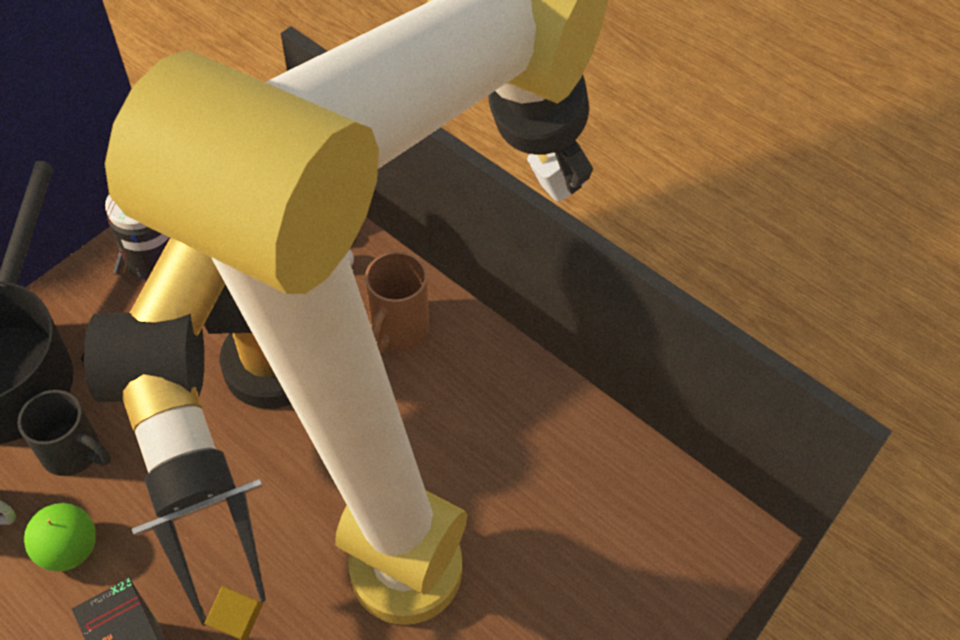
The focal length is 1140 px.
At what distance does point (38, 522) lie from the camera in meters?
1.210

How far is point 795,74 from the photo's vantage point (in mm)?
2993

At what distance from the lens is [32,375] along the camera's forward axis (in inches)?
50.33

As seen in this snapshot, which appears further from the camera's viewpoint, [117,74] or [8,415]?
[117,74]

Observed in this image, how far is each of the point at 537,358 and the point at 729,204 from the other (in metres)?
1.471

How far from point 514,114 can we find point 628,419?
1.740 feet

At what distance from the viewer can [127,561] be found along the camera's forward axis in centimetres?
125.5

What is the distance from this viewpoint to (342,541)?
113.9 cm

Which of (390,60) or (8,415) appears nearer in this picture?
(390,60)

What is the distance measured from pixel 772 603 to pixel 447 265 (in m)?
0.677

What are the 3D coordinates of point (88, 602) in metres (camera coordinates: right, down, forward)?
(-0.375, 0.271, 1.096)

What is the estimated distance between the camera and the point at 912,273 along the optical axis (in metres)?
2.634

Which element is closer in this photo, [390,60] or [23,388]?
[390,60]

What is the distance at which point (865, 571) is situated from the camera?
2.227 m

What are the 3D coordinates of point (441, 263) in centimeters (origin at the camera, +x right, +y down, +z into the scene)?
(-5.7, -8.3, 168.4)

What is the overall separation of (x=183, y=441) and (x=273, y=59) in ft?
6.771

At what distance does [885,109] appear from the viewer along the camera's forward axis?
9.601 feet
